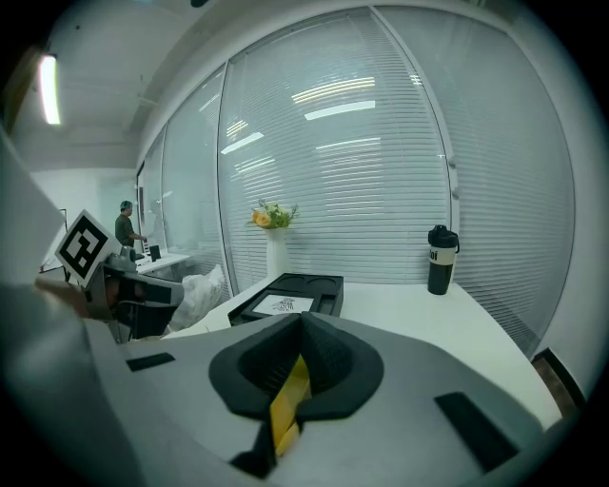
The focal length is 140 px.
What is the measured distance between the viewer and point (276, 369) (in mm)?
69

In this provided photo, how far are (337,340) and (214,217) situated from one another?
944 mm

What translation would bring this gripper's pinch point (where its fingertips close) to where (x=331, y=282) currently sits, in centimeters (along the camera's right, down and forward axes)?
(8.1, 6.2, 27.7)

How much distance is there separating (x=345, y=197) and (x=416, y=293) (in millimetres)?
410

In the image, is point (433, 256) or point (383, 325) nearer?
point (383, 325)

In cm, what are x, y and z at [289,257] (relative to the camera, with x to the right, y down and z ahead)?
(-6.7, 7.6, 63.9)

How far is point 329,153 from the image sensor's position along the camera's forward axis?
1.637 feet

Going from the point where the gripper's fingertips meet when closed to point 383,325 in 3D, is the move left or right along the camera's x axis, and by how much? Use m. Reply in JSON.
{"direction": "right", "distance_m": 0.193}

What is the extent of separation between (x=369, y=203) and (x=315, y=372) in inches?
20.07

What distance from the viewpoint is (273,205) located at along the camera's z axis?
504 millimetres

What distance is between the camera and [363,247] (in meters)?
0.51

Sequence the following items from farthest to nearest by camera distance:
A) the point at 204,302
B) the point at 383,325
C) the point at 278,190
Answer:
the point at 278,190 → the point at 383,325 → the point at 204,302

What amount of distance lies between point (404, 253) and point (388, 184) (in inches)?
9.95

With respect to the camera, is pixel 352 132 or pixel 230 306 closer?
pixel 230 306

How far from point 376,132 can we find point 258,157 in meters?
0.52

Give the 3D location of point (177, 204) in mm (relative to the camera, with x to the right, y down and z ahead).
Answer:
(-1109, -316, 992)

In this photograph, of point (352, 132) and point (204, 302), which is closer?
point (204, 302)

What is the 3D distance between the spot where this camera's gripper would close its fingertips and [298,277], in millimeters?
337

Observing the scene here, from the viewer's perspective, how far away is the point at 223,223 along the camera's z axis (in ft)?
2.49

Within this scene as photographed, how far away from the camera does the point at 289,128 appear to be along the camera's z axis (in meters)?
0.54

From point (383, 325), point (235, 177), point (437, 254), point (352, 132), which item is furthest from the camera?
point (235, 177)

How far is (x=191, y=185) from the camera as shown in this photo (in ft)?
2.83

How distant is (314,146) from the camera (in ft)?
1.69

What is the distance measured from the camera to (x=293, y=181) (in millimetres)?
575

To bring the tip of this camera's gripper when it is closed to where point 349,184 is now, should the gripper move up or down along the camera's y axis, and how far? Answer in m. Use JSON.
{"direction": "up", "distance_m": 0.259}

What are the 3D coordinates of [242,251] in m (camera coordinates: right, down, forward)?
(-0.347, 0.063, 0.758)
